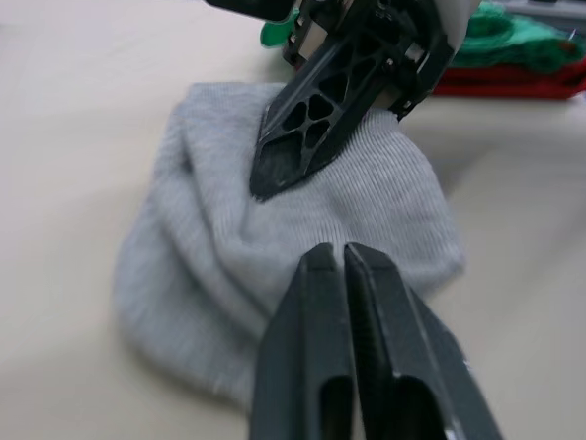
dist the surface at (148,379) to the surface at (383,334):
65 mm
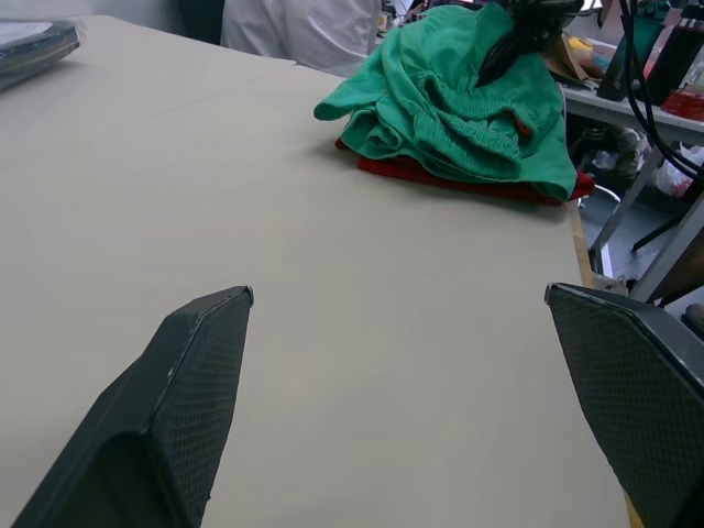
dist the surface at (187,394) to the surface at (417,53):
418 mm
